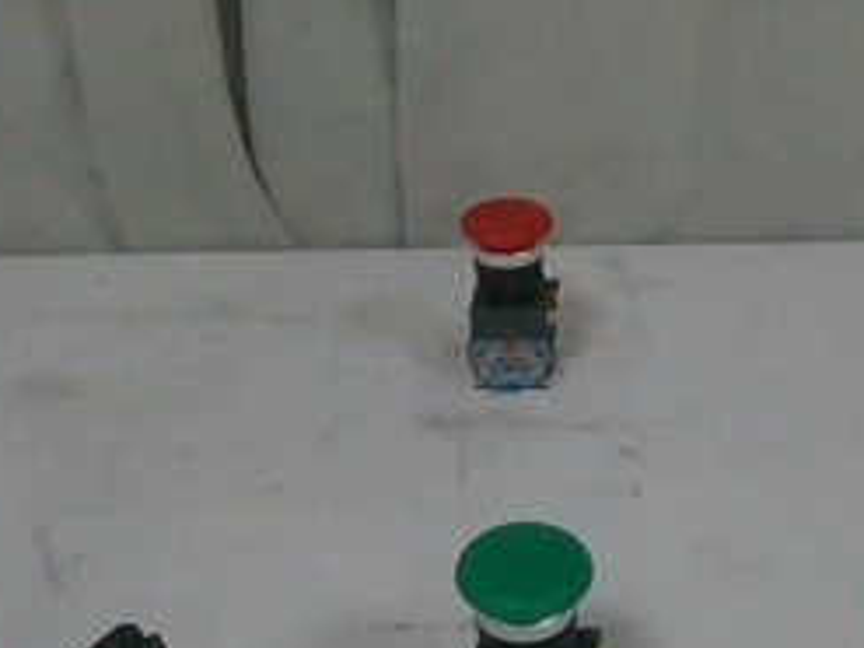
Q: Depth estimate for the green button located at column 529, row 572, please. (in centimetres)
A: 38.3 cm
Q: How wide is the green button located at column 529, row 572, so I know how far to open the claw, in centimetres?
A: 3.6 cm
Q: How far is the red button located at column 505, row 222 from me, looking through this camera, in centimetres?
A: 56.5 cm
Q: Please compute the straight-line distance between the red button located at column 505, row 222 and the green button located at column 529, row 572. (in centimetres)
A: 21.3 cm
